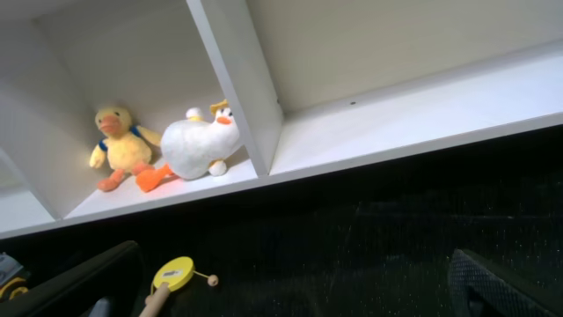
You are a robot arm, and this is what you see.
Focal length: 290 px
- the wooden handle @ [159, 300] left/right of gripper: left
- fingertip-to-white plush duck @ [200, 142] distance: 26.6 centimeters
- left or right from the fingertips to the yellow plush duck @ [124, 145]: left
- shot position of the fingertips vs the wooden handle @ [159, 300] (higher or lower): higher
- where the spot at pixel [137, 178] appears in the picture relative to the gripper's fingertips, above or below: above
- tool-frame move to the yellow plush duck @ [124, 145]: left: 24.8 centimeters, down: 11.7 centimeters, forward: 32.6 centimeters
